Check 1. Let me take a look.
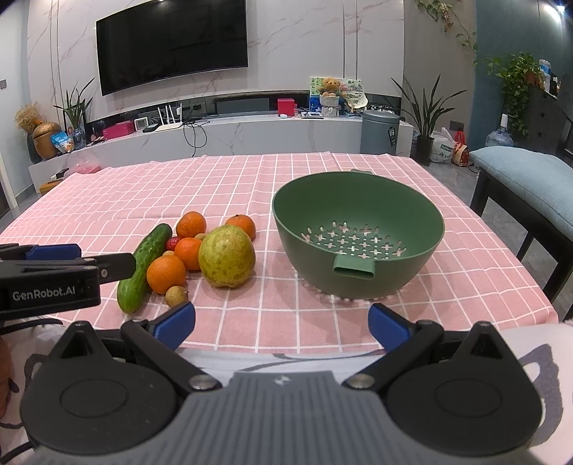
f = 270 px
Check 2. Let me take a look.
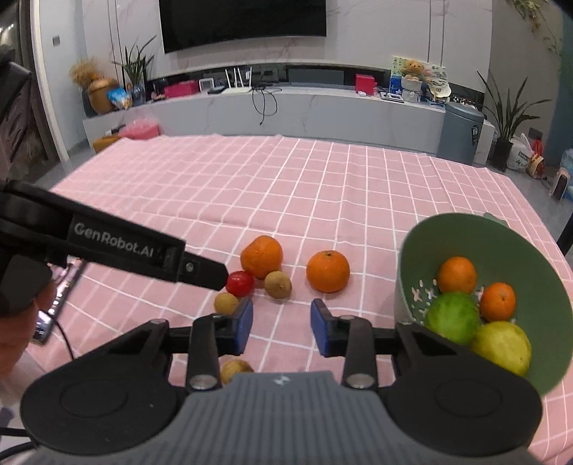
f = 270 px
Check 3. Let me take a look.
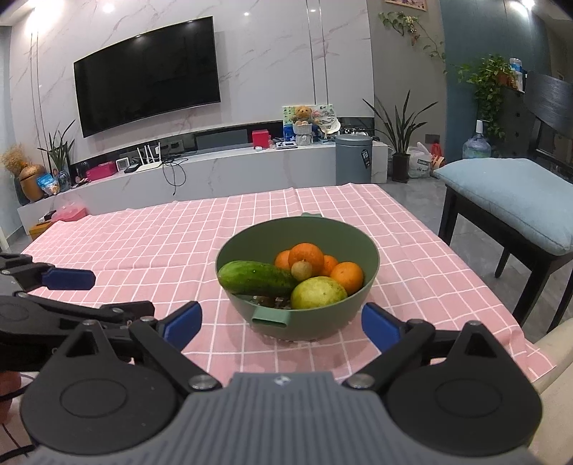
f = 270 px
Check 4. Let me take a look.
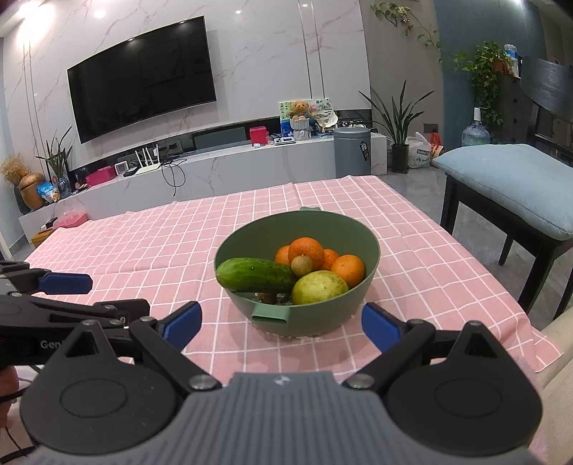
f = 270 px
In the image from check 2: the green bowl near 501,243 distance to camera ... 21.5 cm
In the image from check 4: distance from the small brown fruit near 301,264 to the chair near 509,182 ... 46.7 cm
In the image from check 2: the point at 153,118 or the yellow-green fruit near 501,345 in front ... the yellow-green fruit near 501,345
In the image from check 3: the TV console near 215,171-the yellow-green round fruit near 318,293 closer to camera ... the yellow-green round fruit
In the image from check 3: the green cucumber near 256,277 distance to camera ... 26.1 cm
